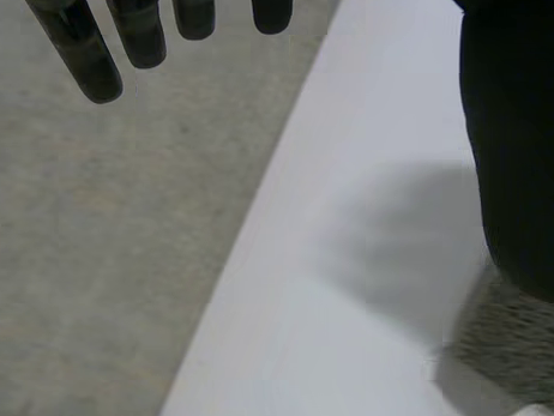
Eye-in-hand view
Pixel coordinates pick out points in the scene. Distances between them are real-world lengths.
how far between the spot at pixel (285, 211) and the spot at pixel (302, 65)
I get 191 mm.
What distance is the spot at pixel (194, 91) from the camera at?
Looks like 509 mm.
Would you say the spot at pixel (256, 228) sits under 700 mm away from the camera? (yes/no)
yes
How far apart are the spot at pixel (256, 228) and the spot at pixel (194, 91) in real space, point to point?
roughly 161 mm
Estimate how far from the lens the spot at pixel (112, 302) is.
Its depth is about 505 mm.
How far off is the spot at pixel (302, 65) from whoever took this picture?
About 545 mm from the camera.
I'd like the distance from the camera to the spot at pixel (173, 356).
Somewhere near 532 mm.
